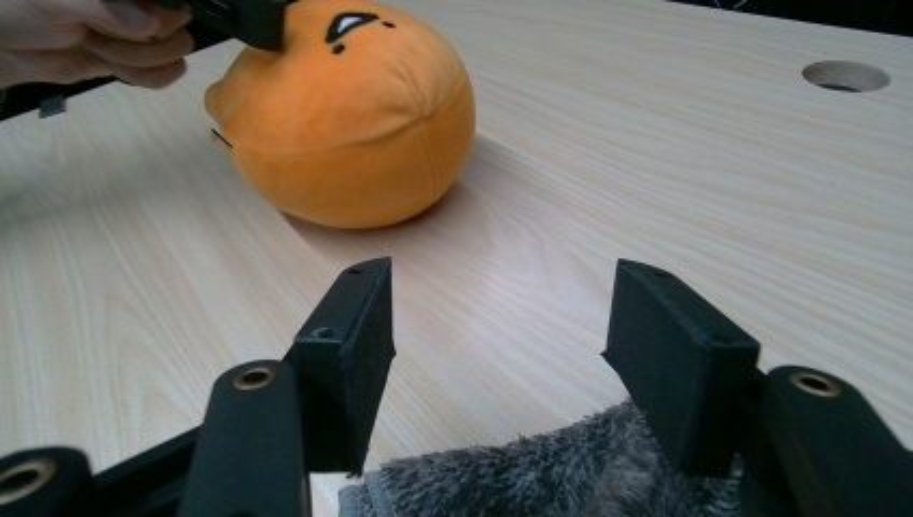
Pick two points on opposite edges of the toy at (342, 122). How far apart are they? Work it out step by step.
Real span ≈ 11.5 cm
Edge pixels: (266, 199), (433, 32)
Span in the image = √((433 − 266)² + (199 − 32)²) = 236 px
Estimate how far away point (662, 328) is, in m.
0.080
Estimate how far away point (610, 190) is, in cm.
26.3
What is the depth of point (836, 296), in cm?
19.5
